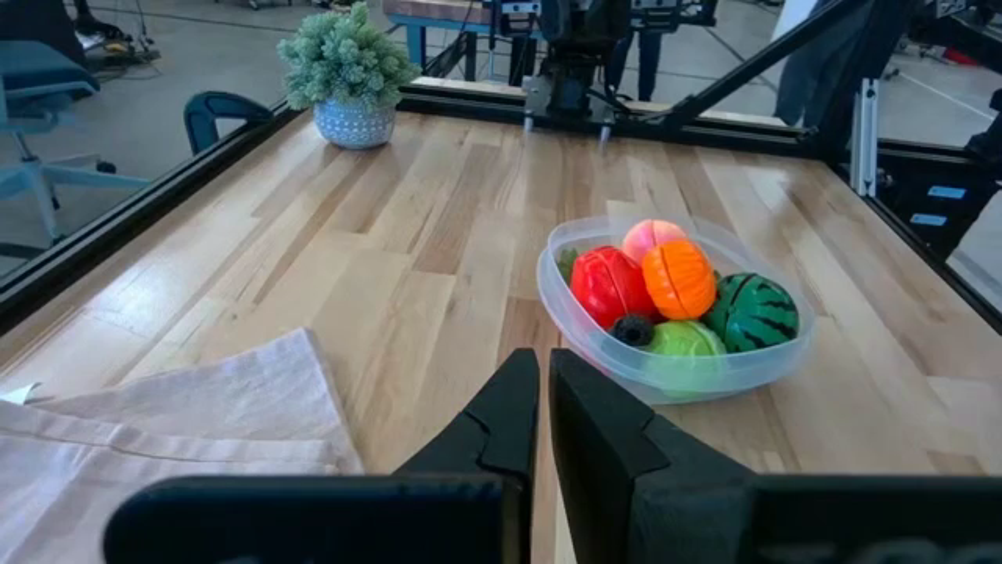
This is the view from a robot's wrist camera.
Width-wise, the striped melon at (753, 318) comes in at 5.6 centimetres.
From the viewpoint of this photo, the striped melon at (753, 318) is 31.0 centimetres away.
